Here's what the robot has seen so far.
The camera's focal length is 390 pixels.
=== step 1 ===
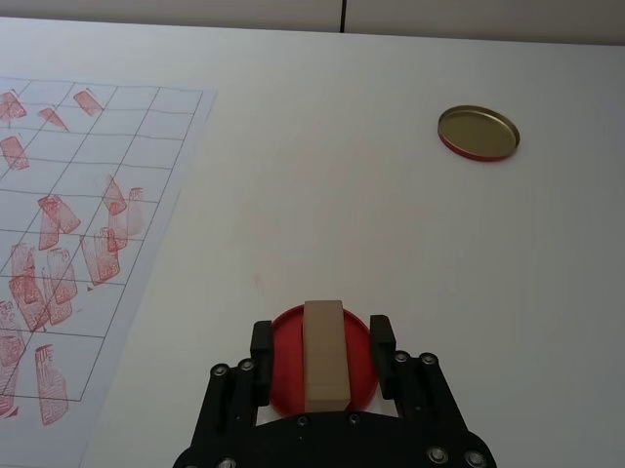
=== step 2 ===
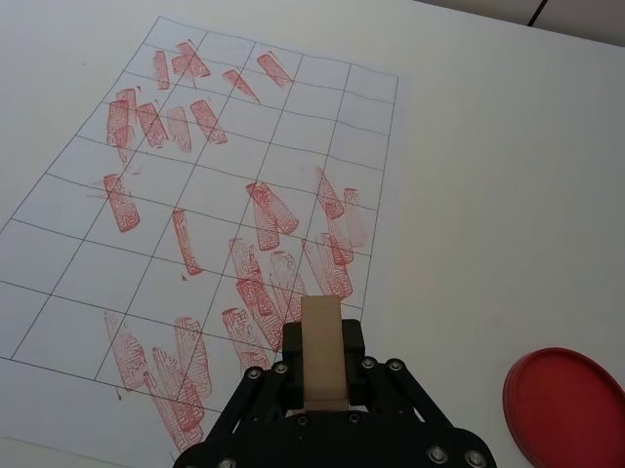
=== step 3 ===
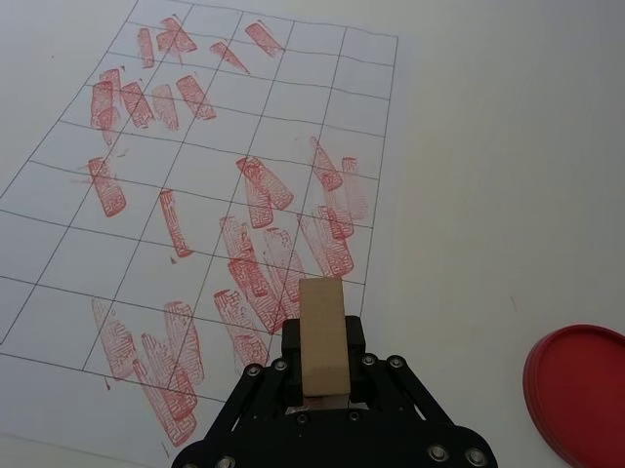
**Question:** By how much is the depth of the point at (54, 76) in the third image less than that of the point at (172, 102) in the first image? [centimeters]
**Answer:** 11.0 centimetres

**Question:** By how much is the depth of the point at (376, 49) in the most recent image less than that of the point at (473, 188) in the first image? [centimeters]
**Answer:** 5.5 centimetres

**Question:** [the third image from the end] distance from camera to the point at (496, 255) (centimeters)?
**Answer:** ~26.9 centimetres

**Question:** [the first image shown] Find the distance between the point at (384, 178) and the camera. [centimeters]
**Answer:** ~30.1 centimetres

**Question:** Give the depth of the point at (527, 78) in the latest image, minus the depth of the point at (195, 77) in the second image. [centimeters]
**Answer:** -3.9 centimetres

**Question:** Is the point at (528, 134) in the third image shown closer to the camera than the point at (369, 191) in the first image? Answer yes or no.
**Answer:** Yes

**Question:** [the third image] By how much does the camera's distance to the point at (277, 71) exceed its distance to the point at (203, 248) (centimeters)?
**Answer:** ~3.7 centimetres

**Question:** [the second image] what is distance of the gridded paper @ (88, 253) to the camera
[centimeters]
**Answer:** ~21.4 centimetres

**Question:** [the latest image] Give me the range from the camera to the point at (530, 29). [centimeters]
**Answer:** ~25.8 centimetres

